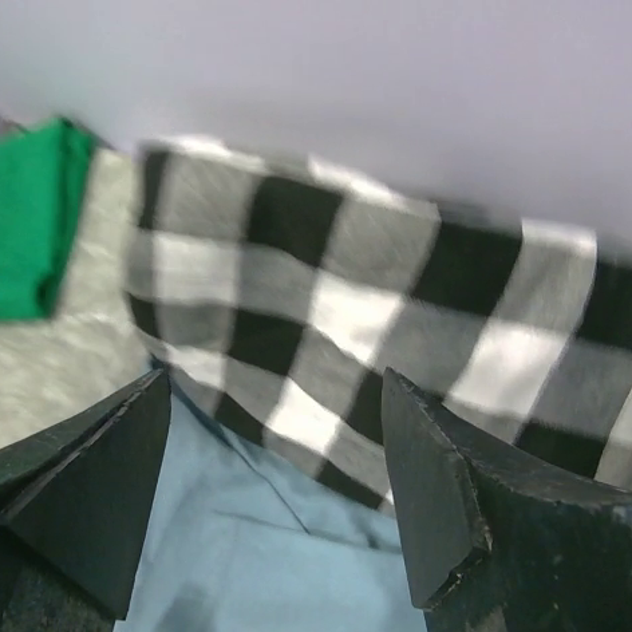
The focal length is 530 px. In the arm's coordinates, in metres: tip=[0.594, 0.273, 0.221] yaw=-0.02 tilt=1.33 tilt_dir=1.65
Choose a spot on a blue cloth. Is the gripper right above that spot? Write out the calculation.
Blue cloth: at (259, 556)
Going straight down, the gripper lands at: (407, 480)
Gap right in the image ≈ -0.097 m
Gap up in the image ≈ -0.042 m
Image right, in the arm's axes = (cos(yaw), sin(yaw)) = (cos(-0.02), sin(-0.02)) = (1.000, -0.020)
Image up, in the arm's axes = (-sin(yaw), cos(yaw)) = (0.020, 1.000)
Move = gap right × image right + gap up × image up = -0.097 × (1.000, -0.020) + (-0.042) × (0.020, 1.000) = (-0.098, -0.040) m
New position = tip + move = (0.594, 0.273) + (-0.098, -0.040) = (0.496, 0.233) m
Distance to move = √((-0.098)² + (-0.040)²) = 0.106 m
Lined up (within 0.02 m)? 0.106 ≥ 0.02, so no
